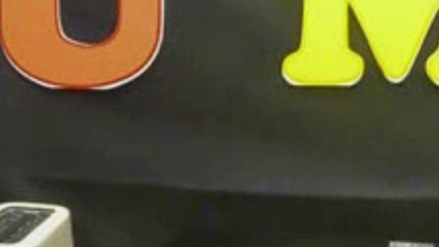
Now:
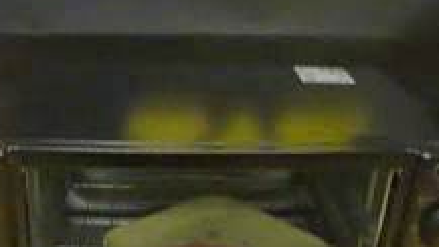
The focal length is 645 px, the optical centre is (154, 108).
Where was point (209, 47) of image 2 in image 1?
[353, 202]
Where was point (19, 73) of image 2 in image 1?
[191, 216]
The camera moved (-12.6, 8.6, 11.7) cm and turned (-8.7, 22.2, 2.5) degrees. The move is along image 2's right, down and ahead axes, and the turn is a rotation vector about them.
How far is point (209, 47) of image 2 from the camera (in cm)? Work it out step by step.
Same point in image 1: (353, 202)
Lens distortion: too large to triangulate
Estimated depth ≈ 73.0 cm
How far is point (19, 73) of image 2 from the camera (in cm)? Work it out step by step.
Same point in image 1: (191, 216)
Lens distortion: too large to triangulate
Estimated depth ≈ 72.1 cm
